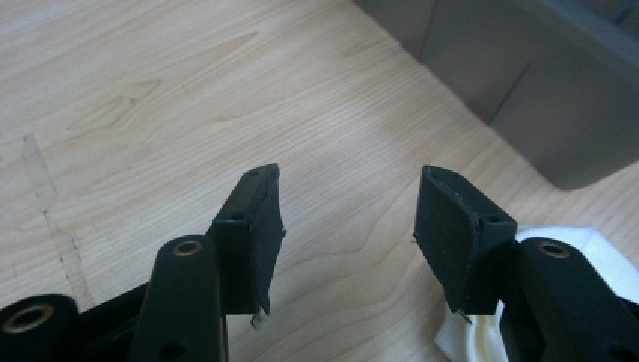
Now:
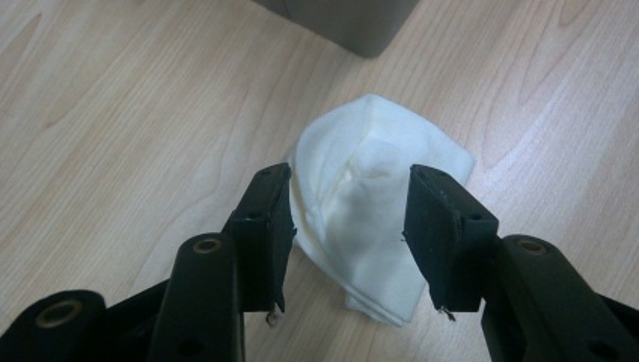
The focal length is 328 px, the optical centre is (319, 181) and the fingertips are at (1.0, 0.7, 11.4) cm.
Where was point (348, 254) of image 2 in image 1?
out of view
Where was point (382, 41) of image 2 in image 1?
[576, 178]
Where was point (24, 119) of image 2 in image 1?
[201, 106]
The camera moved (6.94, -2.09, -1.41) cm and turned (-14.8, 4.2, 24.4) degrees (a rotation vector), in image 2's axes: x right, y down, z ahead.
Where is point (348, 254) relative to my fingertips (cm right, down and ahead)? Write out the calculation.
In image 1: out of view, so can't triangulate
Estimated depth ≈ 14.5 cm
Right of the camera = (x - centre x) * depth / focal length = (348 - 319) * 14.5 / 328 = 1.3 cm
Down from the camera = (y - centre y) * depth / focal length = (254 - 181) * 14.5 / 328 = 3.2 cm
From the fingertips = (right, down, depth) - fingertips = (1.3, 3.2, 14.5) - (1.0, 0.7, 11.4) = (0.3, 2.5, 3.1) cm
Between the fingers? no
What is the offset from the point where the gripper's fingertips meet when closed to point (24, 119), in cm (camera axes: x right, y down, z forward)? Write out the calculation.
In image 1: (201, 106)
Lens distortion: small
Without the rotation = (201, 106) rotated by (14.8, -4.2, -24.4) degrees = (121, 78)
Parallax in x = 121 - 24 = 97 px
Pixels from centre = 121 - 319 = -198 px
Depth = (focal length * move right - pixels from centre * move ahead) / parallax = (328 * 6.94 - (-198) * (-1.41)) / 97 = (2276.32 - 279.18) / 97 = 1997.14 / 97 = 20.6 cm
Right of the camera ≈ -18.7 cm
Down from the camera ≈ -3.9 cm
From the fingertips = (right, down, depth) - fingertips = (-18.7, -3.9, 20.6) - (1.0, 0.7, 11.4) = (-19.7, -4.6, 9.2) cm
Between the fingers? no
